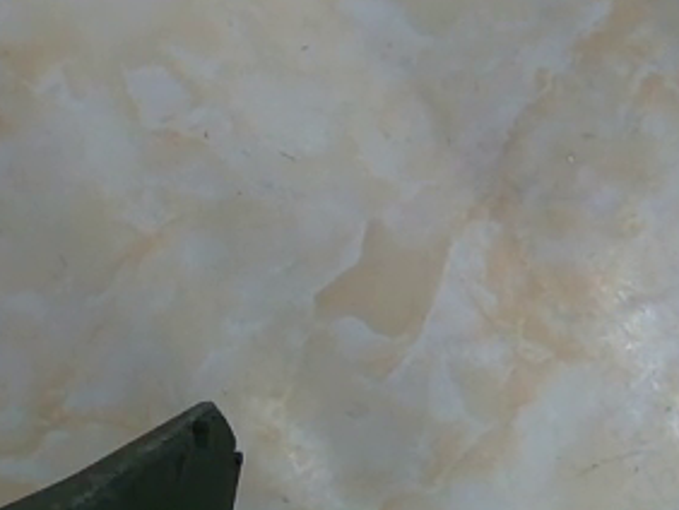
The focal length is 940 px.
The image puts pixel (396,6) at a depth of 280 mm.
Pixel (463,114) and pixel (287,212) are 59 mm apart.
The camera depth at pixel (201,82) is 268 mm.
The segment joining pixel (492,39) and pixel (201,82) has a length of 86 mm.
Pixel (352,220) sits 268 mm from the camera.
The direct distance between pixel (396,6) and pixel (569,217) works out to 80 mm.
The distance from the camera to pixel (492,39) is 282 mm.
